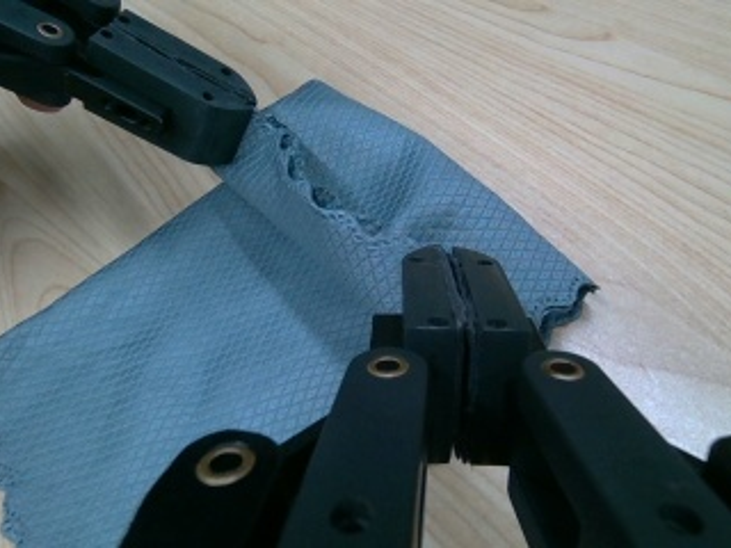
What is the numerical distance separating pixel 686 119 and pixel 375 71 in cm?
12.1

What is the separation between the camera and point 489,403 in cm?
7.7

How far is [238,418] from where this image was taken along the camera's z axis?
125 millimetres

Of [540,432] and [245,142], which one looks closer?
[540,432]

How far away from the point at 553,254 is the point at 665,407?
4.7 cm

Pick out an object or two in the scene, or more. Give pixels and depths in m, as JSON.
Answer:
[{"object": "cloth", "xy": [186, 332], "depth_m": 0.149}]

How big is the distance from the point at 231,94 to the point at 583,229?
11.0cm

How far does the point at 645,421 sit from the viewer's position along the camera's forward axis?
0.189 feet

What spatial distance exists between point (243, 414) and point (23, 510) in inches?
2.61

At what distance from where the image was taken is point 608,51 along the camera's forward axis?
0.190m

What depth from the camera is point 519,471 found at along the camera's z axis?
73mm

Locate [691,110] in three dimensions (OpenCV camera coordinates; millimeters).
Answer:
(116, -58, 167)

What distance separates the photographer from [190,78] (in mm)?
131

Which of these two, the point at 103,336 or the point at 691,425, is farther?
the point at 103,336

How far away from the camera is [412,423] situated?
0.197 ft

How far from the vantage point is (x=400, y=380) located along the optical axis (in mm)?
68

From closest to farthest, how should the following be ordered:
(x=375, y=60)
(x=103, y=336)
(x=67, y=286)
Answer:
1. (x=103, y=336)
2. (x=67, y=286)
3. (x=375, y=60)

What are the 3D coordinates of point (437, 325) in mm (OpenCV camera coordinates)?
(11, 8, 76)
